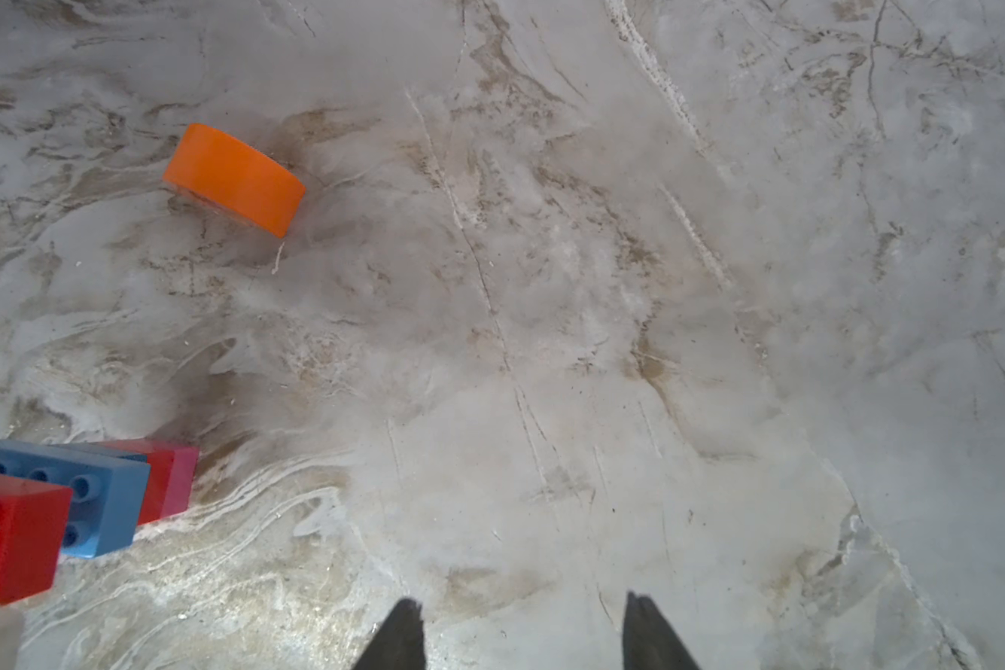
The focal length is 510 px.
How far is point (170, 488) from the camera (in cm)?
24.6
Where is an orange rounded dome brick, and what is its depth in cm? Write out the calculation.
Pixel: (229, 174)
Edge pixels: (222, 208), (251, 148)
Size in pixels = sqrt((251 - 222)^2 + (208 - 148)^2) = 67 px
Real size: about 3.2 cm
Distance from the camera = focal length * real size / size in pixels = 510 * 3.2 / 67 = 24.4 cm
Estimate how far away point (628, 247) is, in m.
0.291
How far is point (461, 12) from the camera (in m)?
0.308
